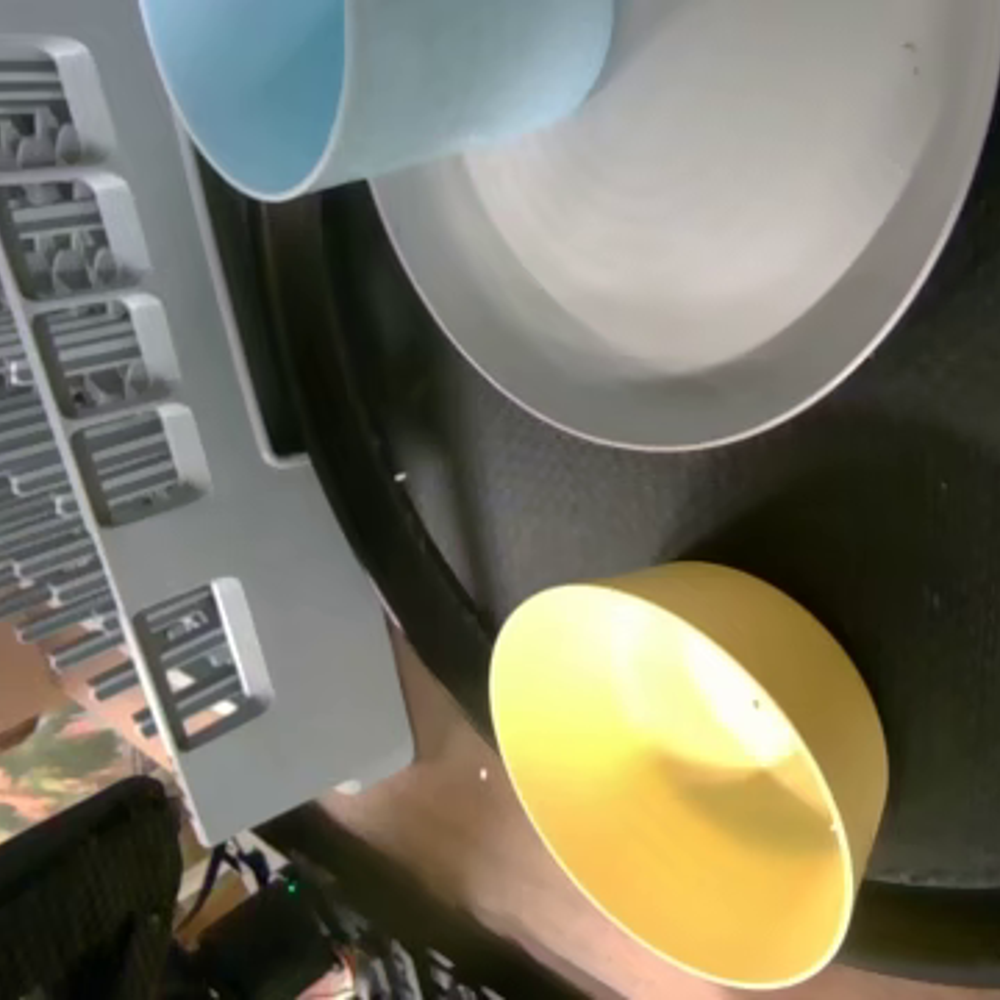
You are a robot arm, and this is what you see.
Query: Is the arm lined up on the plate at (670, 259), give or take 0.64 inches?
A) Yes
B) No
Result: B
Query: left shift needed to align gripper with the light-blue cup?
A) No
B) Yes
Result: B
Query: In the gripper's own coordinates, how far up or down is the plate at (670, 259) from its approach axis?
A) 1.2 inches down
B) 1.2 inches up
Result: B
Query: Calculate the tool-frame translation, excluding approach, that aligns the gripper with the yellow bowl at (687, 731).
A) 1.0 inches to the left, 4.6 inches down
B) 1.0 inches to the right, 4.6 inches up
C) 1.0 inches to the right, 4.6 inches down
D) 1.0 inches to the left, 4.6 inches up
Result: C
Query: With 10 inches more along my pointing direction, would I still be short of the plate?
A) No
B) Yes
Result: A
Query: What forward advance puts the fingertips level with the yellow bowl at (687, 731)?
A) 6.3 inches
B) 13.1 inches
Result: A
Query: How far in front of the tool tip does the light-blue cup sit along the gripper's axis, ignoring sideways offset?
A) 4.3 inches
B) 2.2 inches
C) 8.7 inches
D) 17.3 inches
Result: A
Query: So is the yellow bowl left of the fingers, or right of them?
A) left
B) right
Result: B
